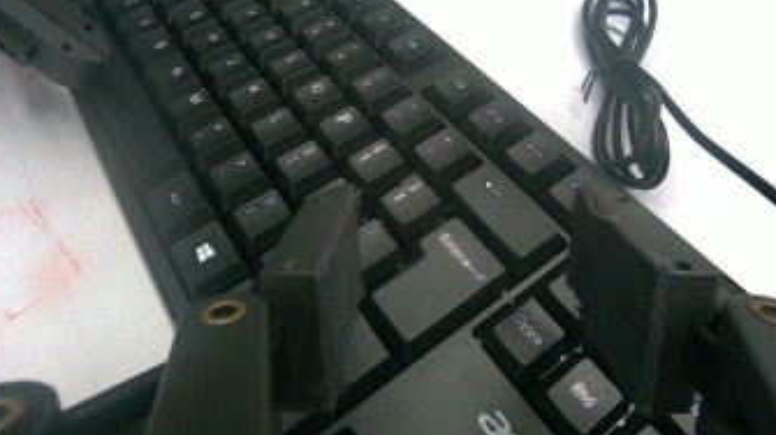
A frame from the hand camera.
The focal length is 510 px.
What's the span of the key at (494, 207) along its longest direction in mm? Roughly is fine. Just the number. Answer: 34
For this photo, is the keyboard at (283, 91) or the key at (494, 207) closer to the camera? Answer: key
